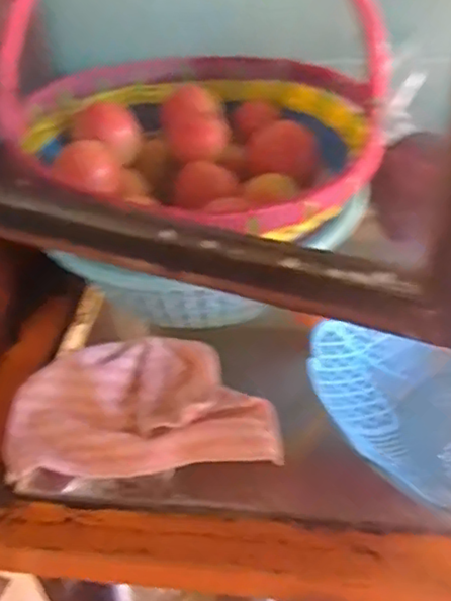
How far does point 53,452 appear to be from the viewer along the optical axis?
53.8 centimetres

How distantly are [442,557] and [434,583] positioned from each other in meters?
0.019

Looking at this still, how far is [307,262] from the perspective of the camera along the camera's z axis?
0.423 meters

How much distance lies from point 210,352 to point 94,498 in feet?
0.546

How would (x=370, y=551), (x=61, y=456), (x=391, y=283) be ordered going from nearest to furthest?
(x=391, y=283) < (x=370, y=551) < (x=61, y=456)

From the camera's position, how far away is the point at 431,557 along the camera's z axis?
0.462 m

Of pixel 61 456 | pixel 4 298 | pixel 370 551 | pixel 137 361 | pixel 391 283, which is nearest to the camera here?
pixel 391 283

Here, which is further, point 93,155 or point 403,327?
point 93,155

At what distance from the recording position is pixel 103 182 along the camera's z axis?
61.1cm

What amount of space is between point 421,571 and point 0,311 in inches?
18.52

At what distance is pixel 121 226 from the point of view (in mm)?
463

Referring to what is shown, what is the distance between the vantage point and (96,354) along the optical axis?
1.939 feet

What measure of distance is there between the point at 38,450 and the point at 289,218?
10.93 inches

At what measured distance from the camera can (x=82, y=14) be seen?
743mm

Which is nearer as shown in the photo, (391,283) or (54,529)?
(391,283)

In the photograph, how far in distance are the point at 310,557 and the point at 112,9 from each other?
60.3cm

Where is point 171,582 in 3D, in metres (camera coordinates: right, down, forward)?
(-0.040, 0.207, 0.469)

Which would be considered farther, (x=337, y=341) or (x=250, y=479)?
(x=250, y=479)

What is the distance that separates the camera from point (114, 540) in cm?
47.9

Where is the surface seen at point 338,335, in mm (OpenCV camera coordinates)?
(95, 31, 564)

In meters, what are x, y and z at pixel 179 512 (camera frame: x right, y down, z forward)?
(-0.035, 0.162, 0.493)

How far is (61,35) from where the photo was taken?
756 mm

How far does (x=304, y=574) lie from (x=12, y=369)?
333mm
